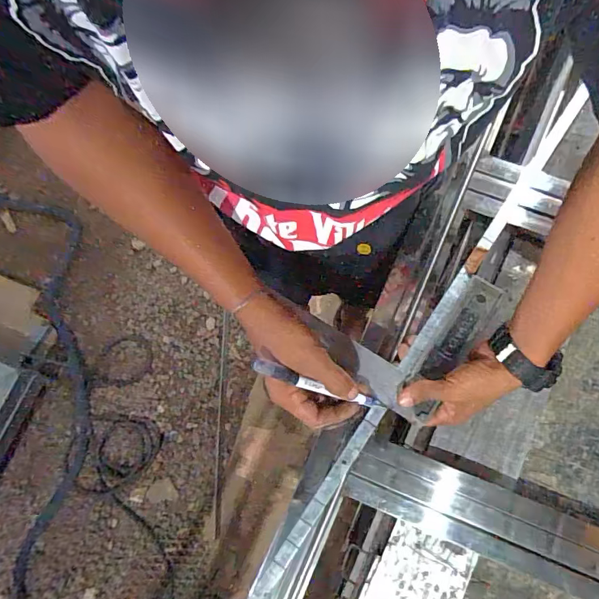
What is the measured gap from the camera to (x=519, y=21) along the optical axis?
0.24 meters

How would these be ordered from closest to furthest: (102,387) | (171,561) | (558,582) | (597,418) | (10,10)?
(10,10)
(558,582)
(597,418)
(171,561)
(102,387)

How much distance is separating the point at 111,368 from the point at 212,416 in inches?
14.36

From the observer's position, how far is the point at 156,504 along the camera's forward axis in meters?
1.32

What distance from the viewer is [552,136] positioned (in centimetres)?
55.1

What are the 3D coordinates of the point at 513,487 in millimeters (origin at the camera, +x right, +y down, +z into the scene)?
(252, 223, 467)

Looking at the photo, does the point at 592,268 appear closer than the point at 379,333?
Yes

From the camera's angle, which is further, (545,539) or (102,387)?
(102,387)

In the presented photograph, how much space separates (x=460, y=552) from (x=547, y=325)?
28.5 cm

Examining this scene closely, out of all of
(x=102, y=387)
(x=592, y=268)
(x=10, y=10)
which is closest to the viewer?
(x=10, y=10)

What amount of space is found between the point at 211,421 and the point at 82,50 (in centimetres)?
115.7

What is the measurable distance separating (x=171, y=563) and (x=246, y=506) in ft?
0.87

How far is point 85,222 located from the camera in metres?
1.63

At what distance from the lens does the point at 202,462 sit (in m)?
1.32

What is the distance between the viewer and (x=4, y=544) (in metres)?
1.34

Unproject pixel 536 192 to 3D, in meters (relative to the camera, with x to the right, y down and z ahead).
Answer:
(0.305, -0.134, 0.539)

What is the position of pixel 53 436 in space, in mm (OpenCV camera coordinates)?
(-727, 429, 1427)

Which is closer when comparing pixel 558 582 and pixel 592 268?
pixel 592 268

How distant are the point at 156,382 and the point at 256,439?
36.2cm

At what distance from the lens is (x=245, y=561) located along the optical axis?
1.21m

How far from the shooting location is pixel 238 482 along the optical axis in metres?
1.29

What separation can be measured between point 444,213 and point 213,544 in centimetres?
113.7

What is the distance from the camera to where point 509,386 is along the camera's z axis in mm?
413
